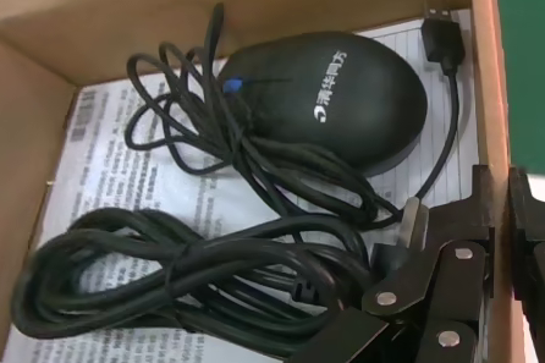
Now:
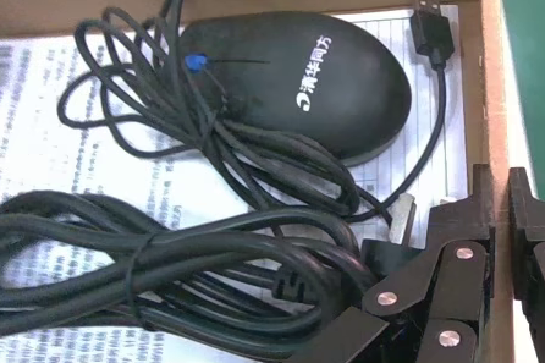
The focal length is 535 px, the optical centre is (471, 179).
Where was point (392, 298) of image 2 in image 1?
on the gripper
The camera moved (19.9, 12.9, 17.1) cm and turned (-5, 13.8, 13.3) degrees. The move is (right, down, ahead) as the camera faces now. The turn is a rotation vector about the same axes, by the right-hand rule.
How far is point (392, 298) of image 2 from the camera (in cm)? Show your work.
Same point in image 1: it moves with the camera, so can't triangulate
Depth ≈ 10.0 cm
